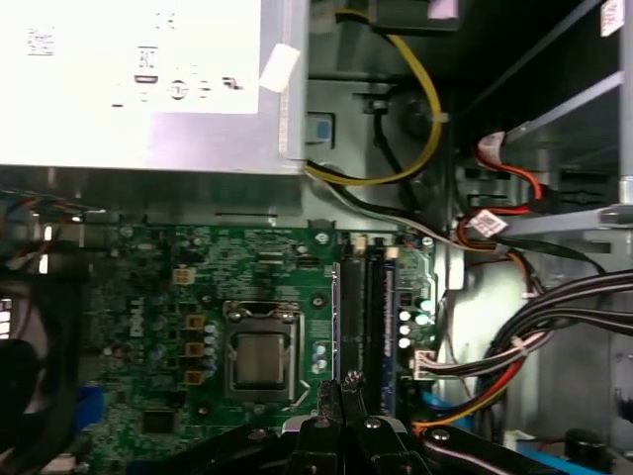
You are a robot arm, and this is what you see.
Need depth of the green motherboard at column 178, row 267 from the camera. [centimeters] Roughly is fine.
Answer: Around 26 centimeters.
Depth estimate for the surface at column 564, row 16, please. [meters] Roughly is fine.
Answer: Around 0.18 meters.
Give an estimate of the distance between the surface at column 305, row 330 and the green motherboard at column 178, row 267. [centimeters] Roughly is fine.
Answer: Around 10 centimeters.
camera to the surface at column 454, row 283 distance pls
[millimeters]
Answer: Around 275 millimeters.
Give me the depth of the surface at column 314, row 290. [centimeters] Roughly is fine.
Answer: Around 27 centimeters.
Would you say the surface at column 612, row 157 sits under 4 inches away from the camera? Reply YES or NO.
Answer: NO.
